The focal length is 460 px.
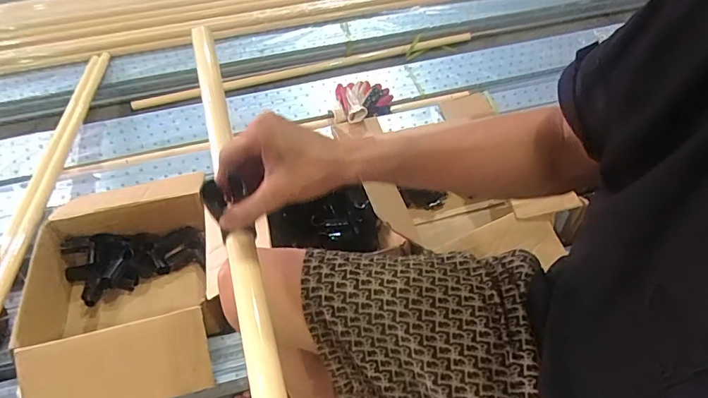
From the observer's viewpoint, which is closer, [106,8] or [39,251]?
[39,251]

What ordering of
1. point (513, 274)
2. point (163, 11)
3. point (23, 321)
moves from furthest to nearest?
point (163, 11) → point (23, 321) → point (513, 274)

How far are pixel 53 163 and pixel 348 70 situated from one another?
0.92 metres

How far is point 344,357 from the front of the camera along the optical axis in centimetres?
49.0

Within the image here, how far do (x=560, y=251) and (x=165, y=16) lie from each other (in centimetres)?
142.8

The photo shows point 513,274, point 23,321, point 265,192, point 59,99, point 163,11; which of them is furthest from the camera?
point 163,11

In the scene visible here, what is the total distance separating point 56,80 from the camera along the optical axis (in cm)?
140.6

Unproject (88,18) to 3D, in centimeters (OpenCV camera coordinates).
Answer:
(-88.7, -60.2, 152.2)

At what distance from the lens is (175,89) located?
1.46 meters

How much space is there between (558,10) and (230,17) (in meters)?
1.17

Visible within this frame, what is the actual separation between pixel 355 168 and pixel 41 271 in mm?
827

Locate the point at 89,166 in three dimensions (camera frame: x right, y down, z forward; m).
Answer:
(-0.689, -0.086, 1.188)

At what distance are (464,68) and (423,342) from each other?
1130 millimetres

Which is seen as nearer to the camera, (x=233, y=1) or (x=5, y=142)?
(x=5, y=142)

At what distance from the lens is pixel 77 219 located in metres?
0.93

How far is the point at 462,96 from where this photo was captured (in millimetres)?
1331

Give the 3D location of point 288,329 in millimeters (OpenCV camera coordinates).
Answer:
(-70, 140, 490)

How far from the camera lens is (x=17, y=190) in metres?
1.15

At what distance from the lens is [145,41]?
4.956 ft

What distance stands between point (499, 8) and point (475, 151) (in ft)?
4.68

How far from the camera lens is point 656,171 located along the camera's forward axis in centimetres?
28.8

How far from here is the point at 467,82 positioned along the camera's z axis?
136.5 centimetres

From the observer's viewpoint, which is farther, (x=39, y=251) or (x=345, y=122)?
(x=345, y=122)
